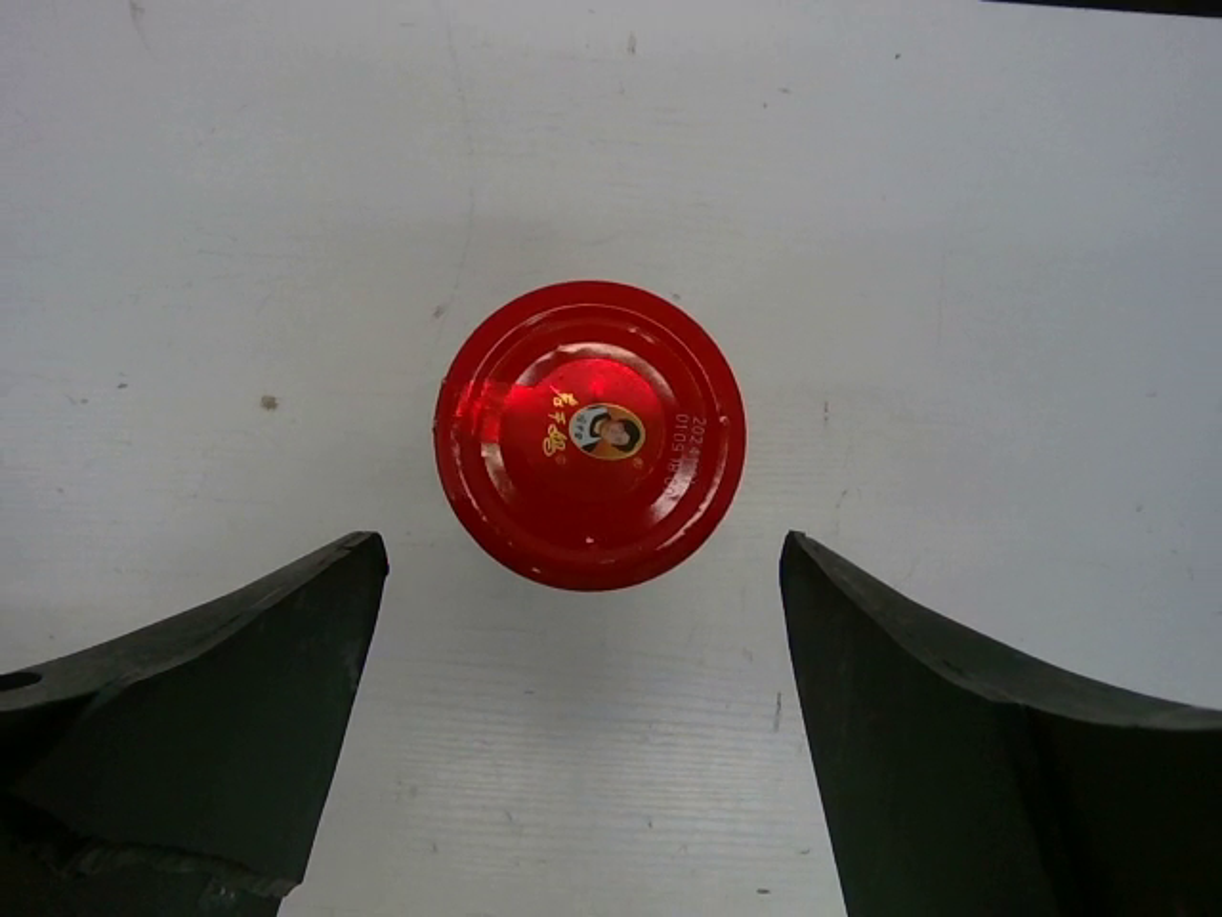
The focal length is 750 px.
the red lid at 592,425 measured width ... 2.5 inches
